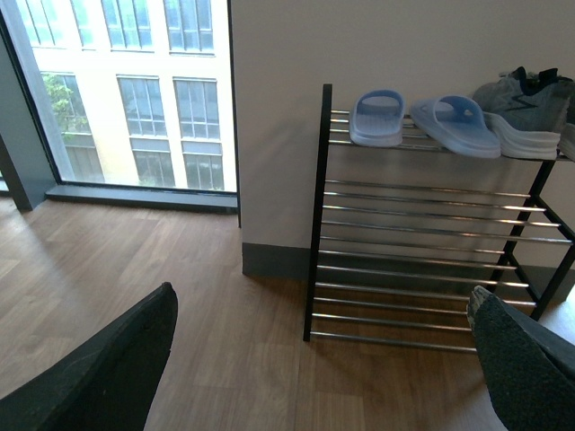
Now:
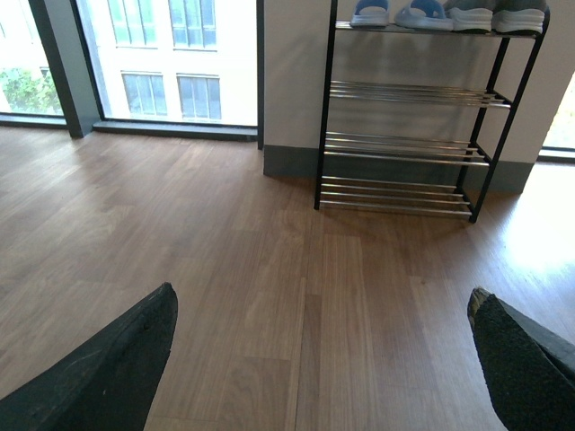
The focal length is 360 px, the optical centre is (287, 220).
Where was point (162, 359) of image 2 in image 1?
on the gripper
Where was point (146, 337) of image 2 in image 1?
on the gripper
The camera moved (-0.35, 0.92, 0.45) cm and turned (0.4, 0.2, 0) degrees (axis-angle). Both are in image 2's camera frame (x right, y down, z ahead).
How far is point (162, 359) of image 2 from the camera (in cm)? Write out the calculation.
In image 1: it moves with the camera, so can't triangulate
Estimated depth ≈ 9.0 cm
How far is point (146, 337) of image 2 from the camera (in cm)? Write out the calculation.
In image 1: it moves with the camera, so can't triangulate
Estimated depth ≈ 8.2 cm
